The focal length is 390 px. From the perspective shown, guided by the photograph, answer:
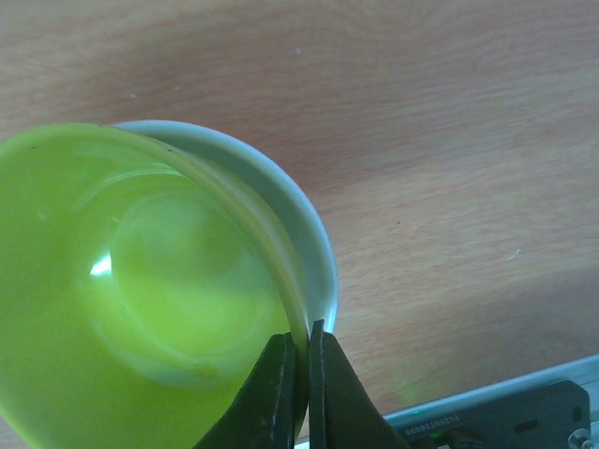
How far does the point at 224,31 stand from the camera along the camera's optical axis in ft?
0.560

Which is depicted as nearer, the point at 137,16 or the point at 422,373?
the point at 137,16

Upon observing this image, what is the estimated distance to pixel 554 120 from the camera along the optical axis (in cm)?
20.6

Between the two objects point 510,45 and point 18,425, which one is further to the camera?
point 510,45

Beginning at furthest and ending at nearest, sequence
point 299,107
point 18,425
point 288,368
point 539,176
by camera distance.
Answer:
point 539,176, point 299,107, point 18,425, point 288,368

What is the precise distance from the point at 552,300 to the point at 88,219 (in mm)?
250

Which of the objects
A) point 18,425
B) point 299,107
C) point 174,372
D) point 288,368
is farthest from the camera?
point 299,107

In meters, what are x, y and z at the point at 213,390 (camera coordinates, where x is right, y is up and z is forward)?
(-0.032, -0.063, 0.144)

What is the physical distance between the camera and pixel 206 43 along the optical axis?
0.170 metres

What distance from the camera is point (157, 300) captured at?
0.147 m

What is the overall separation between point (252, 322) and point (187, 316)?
0.087ft

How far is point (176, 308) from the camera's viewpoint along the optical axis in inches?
5.81

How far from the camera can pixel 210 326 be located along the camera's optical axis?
0.481 ft

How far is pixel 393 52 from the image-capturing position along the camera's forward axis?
0.607 ft

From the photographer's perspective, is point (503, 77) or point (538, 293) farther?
point (538, 293)

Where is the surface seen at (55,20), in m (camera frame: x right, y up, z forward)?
(-0.103, 0.086, 0.159)

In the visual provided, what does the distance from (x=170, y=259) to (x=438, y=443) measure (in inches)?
7.16

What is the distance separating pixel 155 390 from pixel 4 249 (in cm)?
7.1

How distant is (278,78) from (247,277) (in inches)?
3.78

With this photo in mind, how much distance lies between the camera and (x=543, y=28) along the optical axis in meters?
0.196

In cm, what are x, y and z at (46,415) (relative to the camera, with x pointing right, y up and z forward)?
(-8.3, -6.3, 12.5)

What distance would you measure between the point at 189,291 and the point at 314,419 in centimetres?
9.3

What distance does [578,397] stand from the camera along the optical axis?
23.3 cm
